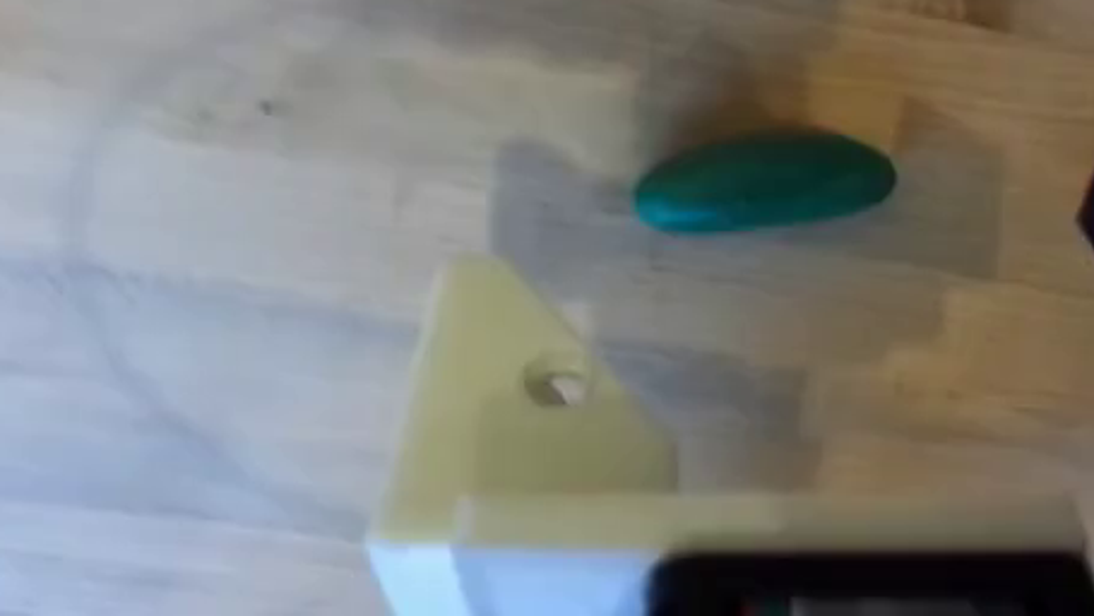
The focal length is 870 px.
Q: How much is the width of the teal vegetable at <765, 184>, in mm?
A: The teal vegetable at <765, 184> is approximately 33 mm in width.
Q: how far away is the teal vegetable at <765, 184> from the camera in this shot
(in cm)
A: Relative to the camera, the teal vegetable at <765, 184> sits at a depth of 29.1 cm.
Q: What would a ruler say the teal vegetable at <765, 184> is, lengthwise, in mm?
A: Judging from the image, the teal vegetable at <765, 184> is about 90 mm long.
